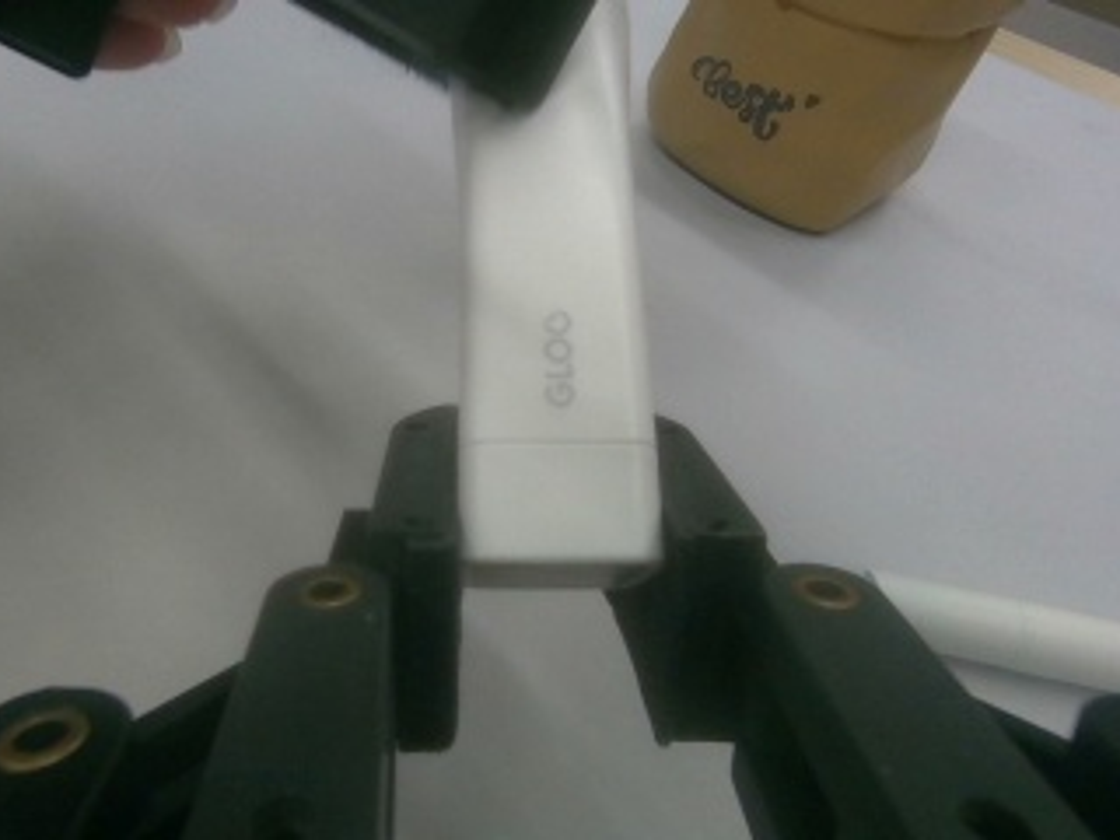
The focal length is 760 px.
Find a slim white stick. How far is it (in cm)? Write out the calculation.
Location: (995, 631)
Endpoints: (1031, 675), (1046, 606)
Size in pixels = sqrt((1046 - 1031)^2 + (675 - 606)^2) = 71 px
Actual size: about 1.3 cm
Depth = focal length * actual size / size in pixels = 760 * 1.3 / 71 = 13.9 cm
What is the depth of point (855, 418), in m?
0.180
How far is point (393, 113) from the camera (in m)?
0.254
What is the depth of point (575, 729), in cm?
13.0
